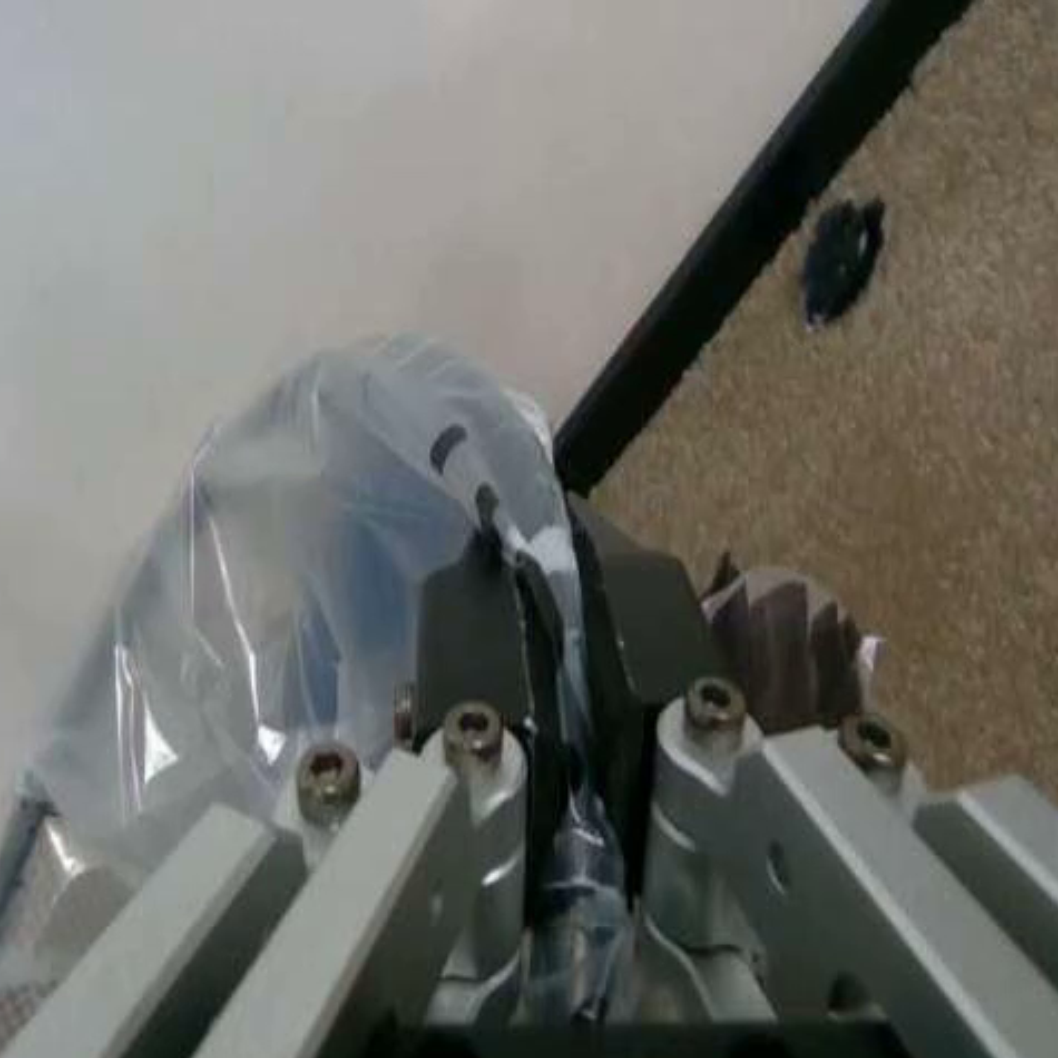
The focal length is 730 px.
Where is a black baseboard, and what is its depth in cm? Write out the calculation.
Pixel: (860, 79)
Edges: (720, 208), (776, 249)
Size in pixels = sqrt((776 - 720)^2 + (249 - 208)^2) = 69 px
Actual size: about 4.2 cm
Distance from the camera = focal length * actual size / size in pixels = 730 * 4.2 / 69 = 44.4 cm
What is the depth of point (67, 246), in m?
0.369
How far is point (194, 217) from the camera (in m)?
0.375
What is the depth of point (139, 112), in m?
0.343
